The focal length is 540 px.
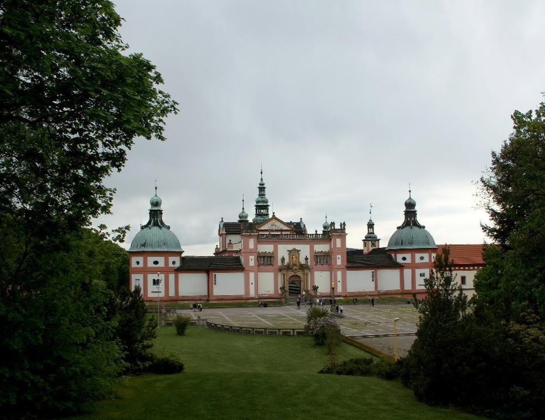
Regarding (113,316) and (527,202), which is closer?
(113,316)

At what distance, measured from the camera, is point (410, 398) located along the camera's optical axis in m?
15.7

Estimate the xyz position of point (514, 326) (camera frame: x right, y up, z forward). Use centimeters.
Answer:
(668, -319, 1498)

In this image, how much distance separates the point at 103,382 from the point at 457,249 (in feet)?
226

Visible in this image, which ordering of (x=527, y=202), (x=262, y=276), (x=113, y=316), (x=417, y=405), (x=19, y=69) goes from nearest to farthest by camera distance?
(x=19, y=69), (x=417, y=405), (x=113, y=316), (x=527, y=202), (x=262, y=276)

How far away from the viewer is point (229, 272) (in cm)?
6447

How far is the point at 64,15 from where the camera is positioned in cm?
1149

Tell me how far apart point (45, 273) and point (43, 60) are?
4913 millimetres

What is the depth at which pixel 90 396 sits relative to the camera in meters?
12.8

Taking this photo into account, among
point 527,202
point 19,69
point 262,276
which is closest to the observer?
point 19,69

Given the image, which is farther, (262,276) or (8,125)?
(262,276)

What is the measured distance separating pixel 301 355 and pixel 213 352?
4400mm

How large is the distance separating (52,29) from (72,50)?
0.61m

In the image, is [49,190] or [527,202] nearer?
[49,190]

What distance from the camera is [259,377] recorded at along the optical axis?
1722 centimetres

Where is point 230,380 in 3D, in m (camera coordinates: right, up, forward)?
(-1.29, -5.24, 16.70)

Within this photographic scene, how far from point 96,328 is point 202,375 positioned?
5670mm

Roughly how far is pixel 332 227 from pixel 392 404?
54.6m

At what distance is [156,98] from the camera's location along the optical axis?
12484 mm

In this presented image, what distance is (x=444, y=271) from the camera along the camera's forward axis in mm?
15707

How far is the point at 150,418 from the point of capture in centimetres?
1243

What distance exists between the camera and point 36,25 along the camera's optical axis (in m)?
9.72

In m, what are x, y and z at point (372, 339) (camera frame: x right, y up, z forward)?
(5.90, -7.64, 32.01)
